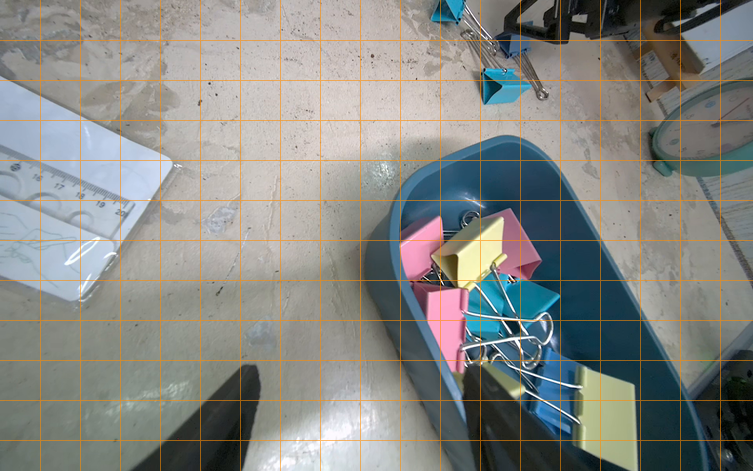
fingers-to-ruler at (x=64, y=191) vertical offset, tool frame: Up 45mm
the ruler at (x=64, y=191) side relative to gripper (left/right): Left
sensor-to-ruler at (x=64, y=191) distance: 130mm
